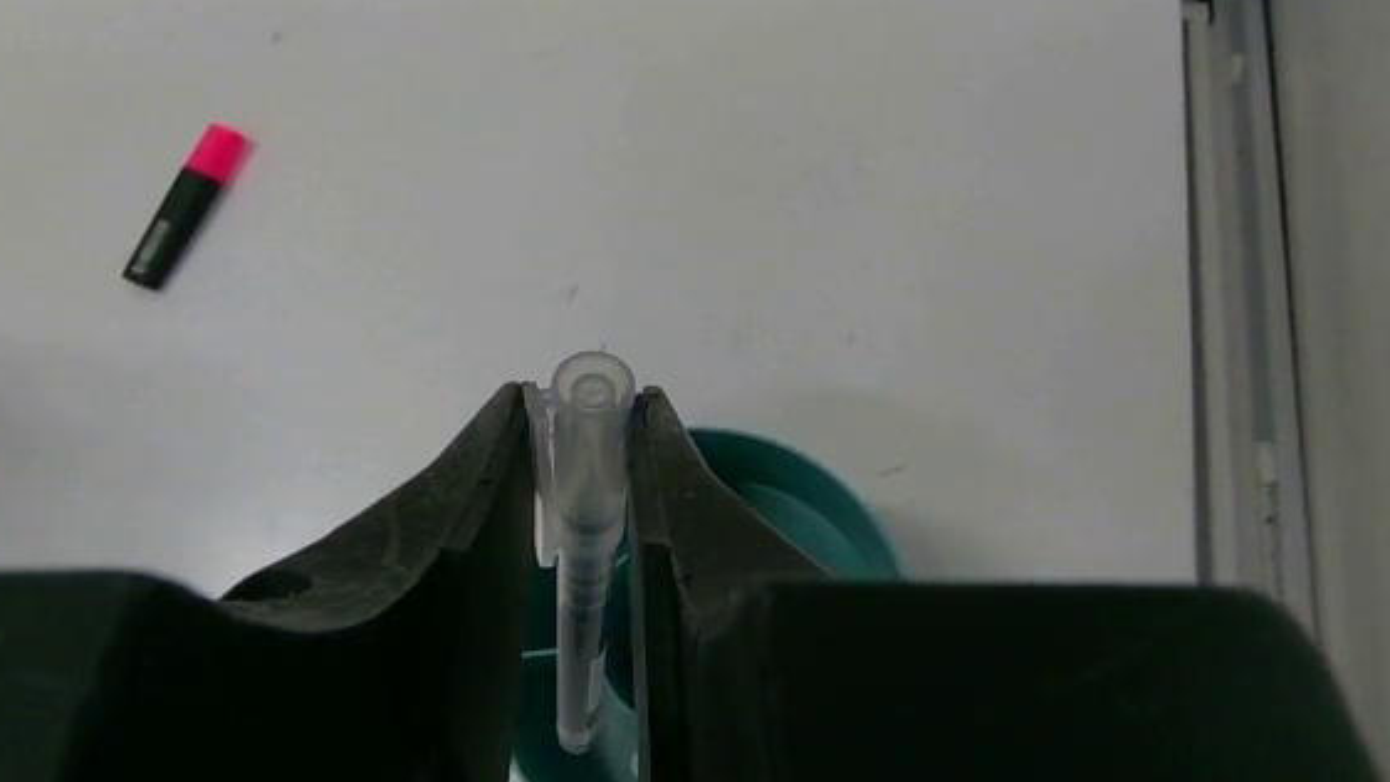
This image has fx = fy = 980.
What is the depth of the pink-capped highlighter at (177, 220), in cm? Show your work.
True size: about 10.4 cm
Endpoints: (138, 283), (234, 130)
Apparent size = sqrt((234 - 138)^2 + (283 - 130)^2) = 181 px
Distance = focal length * true size / apparent size = 980 * 10.4 / 181 = 56.3 cm
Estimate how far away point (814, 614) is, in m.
0.03
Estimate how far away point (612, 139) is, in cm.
53.5
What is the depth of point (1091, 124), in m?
0.48
